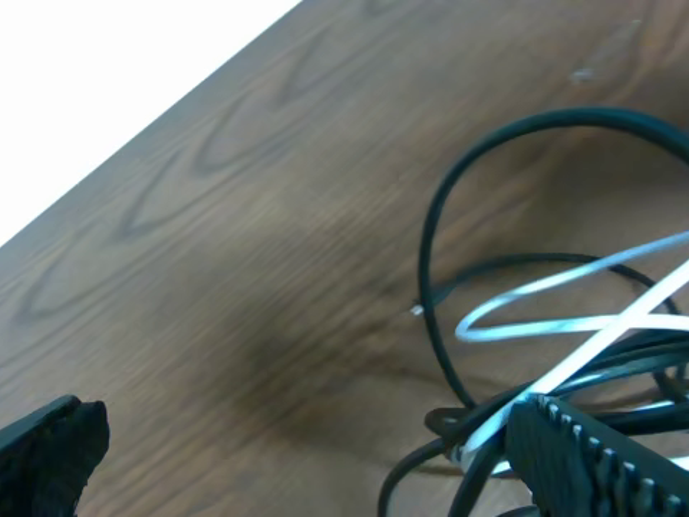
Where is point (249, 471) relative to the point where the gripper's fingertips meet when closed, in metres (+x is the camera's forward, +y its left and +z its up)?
(0.191, 0.052, -0.099)

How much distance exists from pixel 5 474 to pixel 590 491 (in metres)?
0.096

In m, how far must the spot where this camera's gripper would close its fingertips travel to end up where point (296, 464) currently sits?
0.211

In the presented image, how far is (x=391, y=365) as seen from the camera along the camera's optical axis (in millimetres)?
301

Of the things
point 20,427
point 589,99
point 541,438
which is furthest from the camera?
point 589,99

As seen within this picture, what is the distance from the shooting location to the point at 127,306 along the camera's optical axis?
1.206 feet

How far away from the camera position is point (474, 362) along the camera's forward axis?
0.292 meters

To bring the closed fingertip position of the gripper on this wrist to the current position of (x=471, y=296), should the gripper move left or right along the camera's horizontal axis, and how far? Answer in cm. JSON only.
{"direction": "right", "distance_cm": 9.1}

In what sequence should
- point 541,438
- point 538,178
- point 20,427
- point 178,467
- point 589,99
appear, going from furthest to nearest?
point 589,99, point 538,178, point 178,467, point 541,438, point 20,427

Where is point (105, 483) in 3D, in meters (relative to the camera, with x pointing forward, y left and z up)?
(0.301, 0.161, -0.152)

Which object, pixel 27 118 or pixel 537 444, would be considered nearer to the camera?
pixel 537 444

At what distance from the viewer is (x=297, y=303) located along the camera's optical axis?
1.104 ft

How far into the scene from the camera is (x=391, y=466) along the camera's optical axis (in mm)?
273

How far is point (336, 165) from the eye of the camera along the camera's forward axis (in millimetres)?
392

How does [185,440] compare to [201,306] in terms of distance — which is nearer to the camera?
[185,440]

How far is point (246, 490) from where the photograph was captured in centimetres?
28.1

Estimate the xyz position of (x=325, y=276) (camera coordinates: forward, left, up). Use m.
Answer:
(0.343, 0.015, -0.013)

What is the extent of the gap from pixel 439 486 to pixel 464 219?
6.98 inches

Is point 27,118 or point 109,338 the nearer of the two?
point 109,338

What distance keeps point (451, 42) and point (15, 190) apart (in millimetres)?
433

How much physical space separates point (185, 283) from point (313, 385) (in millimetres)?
138

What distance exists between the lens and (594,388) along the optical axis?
0.271 m

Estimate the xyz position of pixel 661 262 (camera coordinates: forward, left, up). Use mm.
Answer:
(298, -194, -2)

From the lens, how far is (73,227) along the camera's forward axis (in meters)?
0.426

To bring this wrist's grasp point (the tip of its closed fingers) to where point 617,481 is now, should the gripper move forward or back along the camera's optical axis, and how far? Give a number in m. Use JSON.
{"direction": "back", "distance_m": 0.020}

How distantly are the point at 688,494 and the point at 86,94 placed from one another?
490mm

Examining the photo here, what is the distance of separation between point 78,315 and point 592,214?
399mm
